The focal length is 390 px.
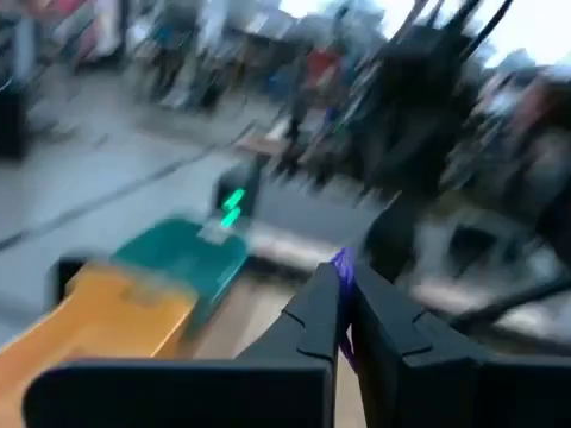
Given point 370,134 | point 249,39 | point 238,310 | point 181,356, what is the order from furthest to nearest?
point 249,39 > point 238,310 > point 181,356 > point 370,134

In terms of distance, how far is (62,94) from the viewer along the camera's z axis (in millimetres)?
4630

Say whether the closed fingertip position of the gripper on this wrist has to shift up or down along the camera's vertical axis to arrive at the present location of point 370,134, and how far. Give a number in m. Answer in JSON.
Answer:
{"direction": "up", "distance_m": 0.077}

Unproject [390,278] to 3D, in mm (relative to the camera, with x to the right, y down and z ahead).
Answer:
(168, 103, 603)

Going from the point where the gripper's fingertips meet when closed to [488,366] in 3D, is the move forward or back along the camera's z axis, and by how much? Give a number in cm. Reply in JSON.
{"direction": "back", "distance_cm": 7.2}

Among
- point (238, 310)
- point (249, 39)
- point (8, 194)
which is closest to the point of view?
point (238, 310)

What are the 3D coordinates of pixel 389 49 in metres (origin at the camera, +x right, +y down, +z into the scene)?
(0.078, -0.123, 0.284)

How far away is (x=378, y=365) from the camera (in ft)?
0.23

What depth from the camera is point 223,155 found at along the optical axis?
444.6cm

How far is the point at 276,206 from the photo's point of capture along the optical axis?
1635 millimetres

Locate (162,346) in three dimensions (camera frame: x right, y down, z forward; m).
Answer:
(-0.121, 0.131, 0.385)

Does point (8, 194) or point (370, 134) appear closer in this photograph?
point (370, 134)

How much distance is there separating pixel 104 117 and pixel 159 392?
17.077 feet

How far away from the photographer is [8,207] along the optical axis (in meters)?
2.40

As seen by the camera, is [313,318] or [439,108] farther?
[439,108]

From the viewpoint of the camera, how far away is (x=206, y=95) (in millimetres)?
4954

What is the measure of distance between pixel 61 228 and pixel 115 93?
3.42 metres

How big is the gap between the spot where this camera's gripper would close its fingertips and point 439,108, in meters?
0.22

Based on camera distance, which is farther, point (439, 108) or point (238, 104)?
point (238, 104)

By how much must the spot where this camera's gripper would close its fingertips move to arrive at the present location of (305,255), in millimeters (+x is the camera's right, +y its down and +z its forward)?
(24, 63, 669)

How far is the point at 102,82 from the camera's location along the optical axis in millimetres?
5113

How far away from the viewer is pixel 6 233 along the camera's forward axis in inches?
83.58

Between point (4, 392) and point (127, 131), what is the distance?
447.2cm

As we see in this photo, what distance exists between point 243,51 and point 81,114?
199.9 centimetres

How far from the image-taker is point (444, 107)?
0.925ft

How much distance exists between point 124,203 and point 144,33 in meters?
3.08
